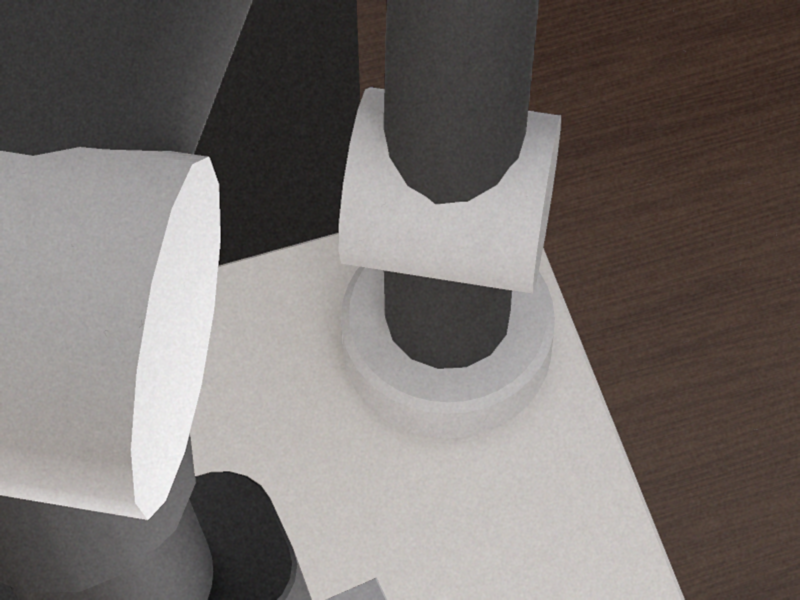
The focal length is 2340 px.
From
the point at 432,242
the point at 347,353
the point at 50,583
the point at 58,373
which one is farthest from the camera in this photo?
the point at 347,353

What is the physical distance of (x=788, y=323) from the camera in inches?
84.86

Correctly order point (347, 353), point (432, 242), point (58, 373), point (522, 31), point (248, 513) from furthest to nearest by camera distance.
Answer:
point (347, 353)
point (432, 242)
point (522, 31)
point (248, 513)
point (58, 373)

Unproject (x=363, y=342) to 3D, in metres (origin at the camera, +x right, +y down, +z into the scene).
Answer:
(-0.017, 0.020, 1.122)

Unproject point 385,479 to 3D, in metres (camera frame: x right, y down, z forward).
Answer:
(-0.007, 0.086, 1.125)

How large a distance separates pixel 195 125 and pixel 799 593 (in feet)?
5.205

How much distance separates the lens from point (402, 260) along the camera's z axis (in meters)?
1.012

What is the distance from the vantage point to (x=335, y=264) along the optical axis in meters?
1.183

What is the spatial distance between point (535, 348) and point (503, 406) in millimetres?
32

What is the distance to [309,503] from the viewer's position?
44.07 inches

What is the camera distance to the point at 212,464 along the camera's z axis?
113.0cm

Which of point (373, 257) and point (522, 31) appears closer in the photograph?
point (522, 31)

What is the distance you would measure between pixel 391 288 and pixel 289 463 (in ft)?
0.363

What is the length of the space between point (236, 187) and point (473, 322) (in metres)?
0.712

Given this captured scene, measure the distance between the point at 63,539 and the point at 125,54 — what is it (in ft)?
0.365

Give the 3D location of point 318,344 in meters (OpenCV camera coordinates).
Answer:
(-0.040, 0.022, 1.161)

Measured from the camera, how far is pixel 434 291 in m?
1.050

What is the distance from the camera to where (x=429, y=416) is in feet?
3.649

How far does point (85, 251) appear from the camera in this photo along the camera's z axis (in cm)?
47.0

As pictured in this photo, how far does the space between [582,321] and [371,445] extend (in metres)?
1.041

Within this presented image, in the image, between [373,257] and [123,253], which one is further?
[373,257]

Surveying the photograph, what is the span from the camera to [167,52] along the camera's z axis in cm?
50.6

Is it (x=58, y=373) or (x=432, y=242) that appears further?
(x=432, y=242)
